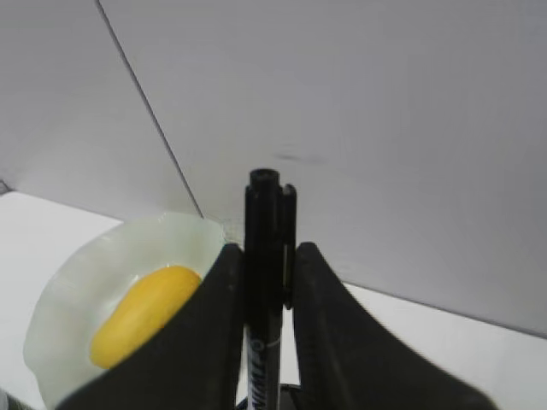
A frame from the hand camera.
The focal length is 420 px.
Seen from the camera, the black marker pen seen at x=263, y=282 lies at a depth of 11.0 cm.
Out of the spot at pixel x=197, y=134 and the spot at pixel x=304, y=13, closest to the camera is the spot at pixel x=304, y=13.
Of the spot at pixel x=233, y=61 and the spot at pixel x=57, y=200, the more distant from the viewpoint is the spot at pixel x=57, y=200.
Relative to the camera, the spot at pixel x=454, y=192 sits at a depth of 28.3 cm.
In this image, the depth of the spot at pixel x=192, y=137 is roughly 36.5 cm.
Relative to the camera, the spot at pixel x=438, y=344 sits at a depth of 35.9 cm.
Between the spot at pixel x=454, y=192 and the black marker pen seen at x=263, y=282, the distance is 21.3 cm.
